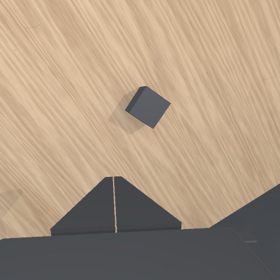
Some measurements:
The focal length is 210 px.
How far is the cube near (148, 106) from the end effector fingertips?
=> 5.5 in away.
